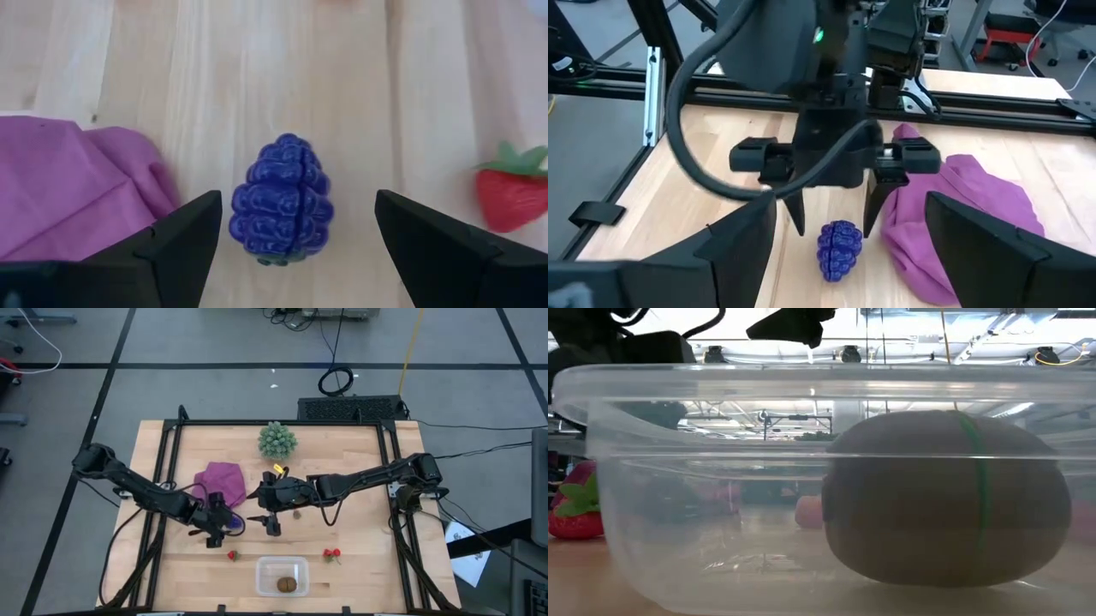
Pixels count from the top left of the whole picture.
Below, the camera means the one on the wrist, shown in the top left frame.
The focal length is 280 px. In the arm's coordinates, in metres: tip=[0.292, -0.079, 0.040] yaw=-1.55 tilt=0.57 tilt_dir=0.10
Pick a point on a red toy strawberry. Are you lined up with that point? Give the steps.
Red toy strawberry: at (512, 193)
Where the gripper would land: (301, 204)
Error right in the image ≈ 0.101 m
Error up in the image ≈ 0.006 m
Image right, in the arm's axes = (cos(yaw), sin(yaw)) = (cos(-1.55), sin(-1.55)) = (0.021, -1.000)
Image up, in the arm's axes = (-sin(yaw), cos(yaw)) = (1.000, 0.021)
Move = error right × image right + error up × image up = 0.101 × (0.021, -1.000) + 0.006 × (1.000, 0.021) = (0.008, -0.101) m
Target = tip + move = (0.292, -0.079) + (0.008, -0.101) = (0.300, -0.180) m
Length of the move = √(0.008² + (-0.101)²) = 0.101 m
Lined up (within 0.02 m)? 0.101 ≥ 0.02, so no
